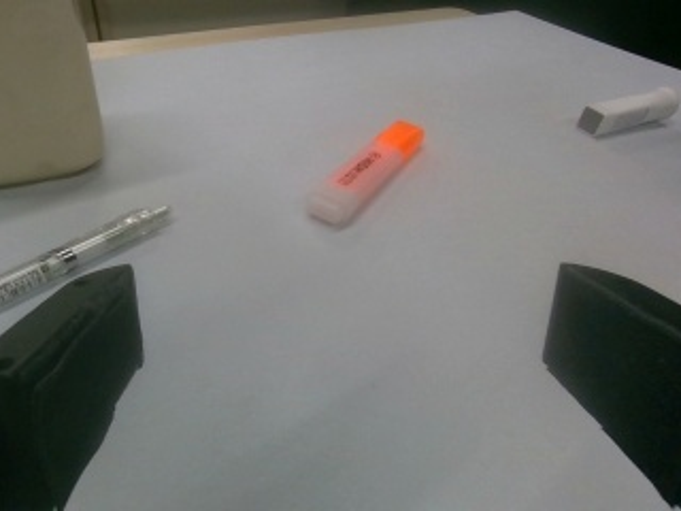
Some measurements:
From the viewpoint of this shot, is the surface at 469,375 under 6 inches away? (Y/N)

N

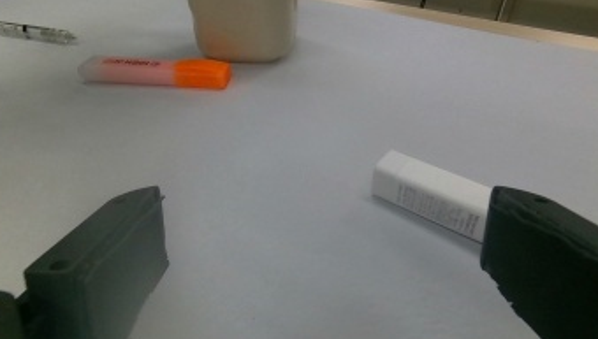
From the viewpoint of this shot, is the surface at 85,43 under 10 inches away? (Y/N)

N

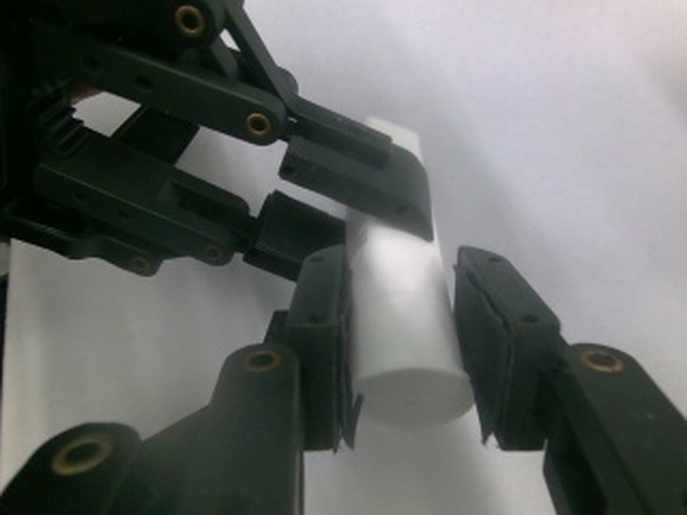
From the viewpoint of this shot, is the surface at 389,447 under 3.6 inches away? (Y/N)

N

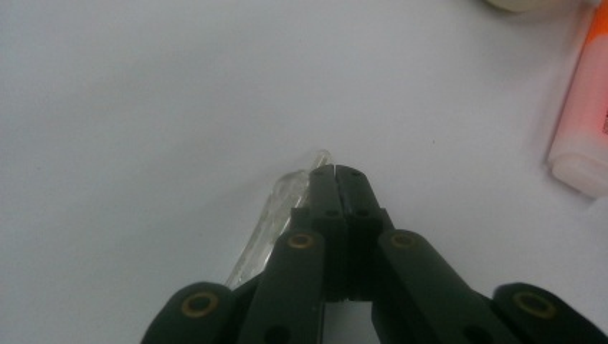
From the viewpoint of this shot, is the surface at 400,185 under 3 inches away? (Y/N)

N

